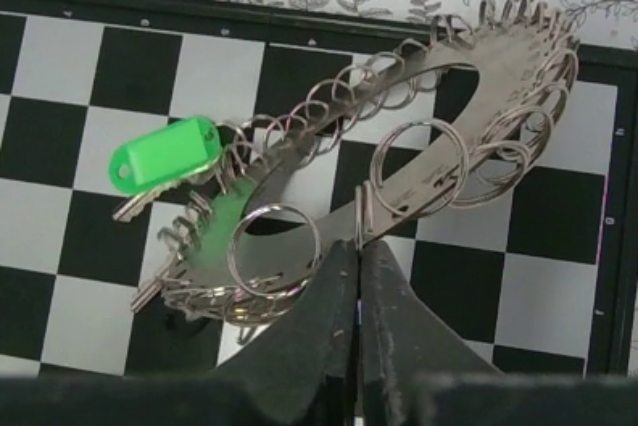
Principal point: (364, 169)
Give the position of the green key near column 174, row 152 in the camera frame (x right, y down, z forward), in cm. (-7.5, -0.7, 27.4)
